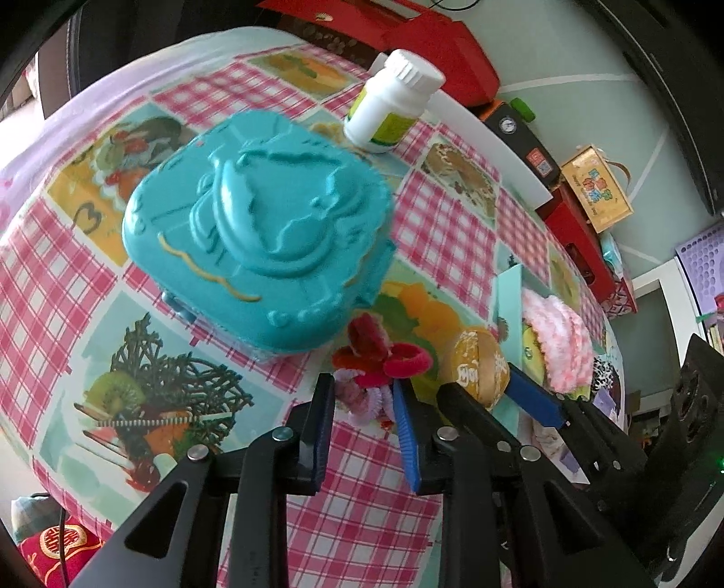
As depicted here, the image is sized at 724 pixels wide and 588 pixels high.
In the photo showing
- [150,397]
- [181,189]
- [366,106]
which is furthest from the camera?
[366,106]

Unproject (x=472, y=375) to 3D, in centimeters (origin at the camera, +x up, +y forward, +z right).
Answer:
(-3.4, 13.5, 5.9)

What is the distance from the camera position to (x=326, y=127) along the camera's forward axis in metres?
0.217

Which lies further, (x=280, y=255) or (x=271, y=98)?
(x=271, y=98)

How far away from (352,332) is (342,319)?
0.044m

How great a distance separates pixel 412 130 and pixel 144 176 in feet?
0.948

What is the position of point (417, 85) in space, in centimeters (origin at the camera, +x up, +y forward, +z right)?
(17.5, 15.9, 4.4)

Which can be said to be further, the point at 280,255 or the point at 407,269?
the point at 407,269

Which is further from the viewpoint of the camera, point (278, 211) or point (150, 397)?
point (150, 397)

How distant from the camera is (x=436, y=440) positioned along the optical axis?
75 millimetres

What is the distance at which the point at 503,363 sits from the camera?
14.6cm

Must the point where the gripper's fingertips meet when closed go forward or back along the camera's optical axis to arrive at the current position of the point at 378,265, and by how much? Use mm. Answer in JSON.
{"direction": "back", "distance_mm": 42}

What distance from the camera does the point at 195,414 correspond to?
0.111 m

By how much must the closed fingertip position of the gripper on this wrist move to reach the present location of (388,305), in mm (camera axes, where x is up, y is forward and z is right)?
(38, 50, 18)

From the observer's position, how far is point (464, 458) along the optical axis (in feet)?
0.218

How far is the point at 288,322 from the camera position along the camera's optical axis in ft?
0.212

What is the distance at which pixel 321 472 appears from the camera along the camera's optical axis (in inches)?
2.86

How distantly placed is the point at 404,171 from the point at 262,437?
0.832 ft

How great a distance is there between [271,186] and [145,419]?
0.121 metres

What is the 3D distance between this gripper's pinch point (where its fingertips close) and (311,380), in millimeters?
30

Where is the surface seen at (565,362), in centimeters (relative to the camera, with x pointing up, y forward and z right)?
(-4.4, 19.1, 17.8)

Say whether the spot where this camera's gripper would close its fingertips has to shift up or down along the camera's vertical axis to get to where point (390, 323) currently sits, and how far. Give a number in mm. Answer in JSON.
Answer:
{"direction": "up", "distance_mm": 27}

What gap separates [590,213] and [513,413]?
630mm

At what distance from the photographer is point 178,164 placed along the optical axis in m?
0.062

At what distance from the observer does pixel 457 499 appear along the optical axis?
0.052 m

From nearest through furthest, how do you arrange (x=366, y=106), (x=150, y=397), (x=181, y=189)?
(x=181, y=189)
(x=150, y=397)
(x=366, y=106)
